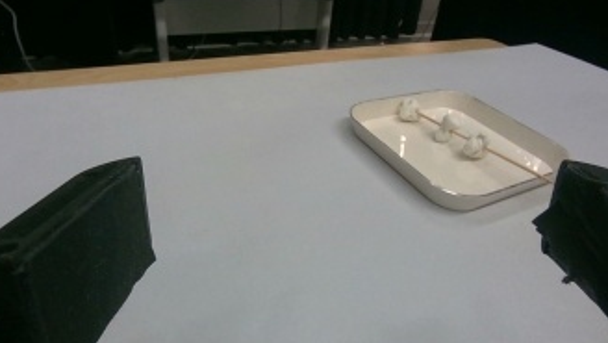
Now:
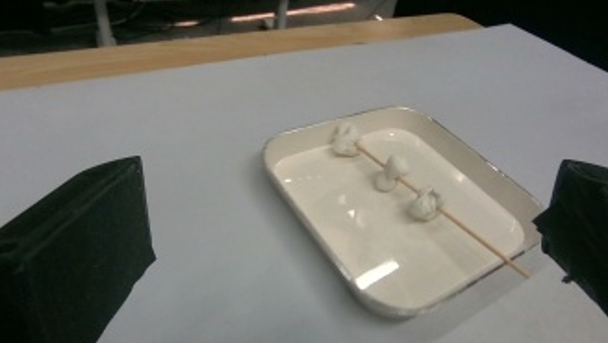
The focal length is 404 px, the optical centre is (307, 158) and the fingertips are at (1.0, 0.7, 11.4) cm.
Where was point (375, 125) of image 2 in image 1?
[429, 104]
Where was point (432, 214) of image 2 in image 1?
[480, 151]
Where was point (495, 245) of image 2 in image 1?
[531, 168]
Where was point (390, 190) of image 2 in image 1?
[446, 141]
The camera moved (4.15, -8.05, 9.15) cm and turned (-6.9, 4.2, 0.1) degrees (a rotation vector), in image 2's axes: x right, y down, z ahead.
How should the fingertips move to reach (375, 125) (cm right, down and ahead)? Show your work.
In image 1: (429, 104)
Lens distortion: small
Without the rotation = (429, 104) rotated by (6.9, -4.2, -0.1) degrees = (400, 55)
Shift in y = 55 - 125 = -70 px
Pixels from centre = 55 - 158 = -103 px
Depth = (focal length * move down - pixels from centre * move ahead) / shift = (404 * (-8.05) - (-103) * 9.15) / (-70) = (-3252.2 - (-942.45)) / (-70) = -2309.75 / (-70) = 33.0 cm
Right of the camera = (x - centre x) * depth / focal length = (375 - 307) * 33.0 / 404 = 5.6 cm
Down from the camera = (y - centre y) * depth / focal length = (125 - 158) * 33.0 / 404 = -2.7 cm
Offset = (right, down, depth) - fingertips = (5.6, -2.7, 33.0) - (1.0, 0.7, 11.4) = (4.6, -3.4, 21.6) cm
If I closed now, would that point be between the fingertips? no
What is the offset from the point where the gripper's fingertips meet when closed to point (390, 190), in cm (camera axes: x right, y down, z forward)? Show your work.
In image 1: (446, 141)
Lens distortion: small
Without the rotation = (446, 141) rotated by (6.9, -4.2, -0.1) degrees = (415, 92)
Shift in y = 92 - 190 = -98 px
Pixels from centre = 92 - 158 = -66 px
Depth = (focal length * move down - pixels from centre * move ahead) / shift = (404 * (-8.05) - (-66) * 9.15) / (-98) = (-3252.2 - (-603.9)) / (-98) = -2648.3 / (-98) = 27.0 cm
Right of the camera = (x - centre x) * depth / focal length = (390 - 307) * 27.0 / 404 = 5.5 cm
Down from the camera = (y - centre y) * depth / focal length = (190 - 158) * 27.0 / 404 = 2.1 cm
Offset = (right, down, depth) - fingertips = (5.5, 2.1, 27.0) - (1.0, 0.7, 11.4) = (4.5, 1.4, 15.6) cm
If I closed now, would that point be between the fingertips? no
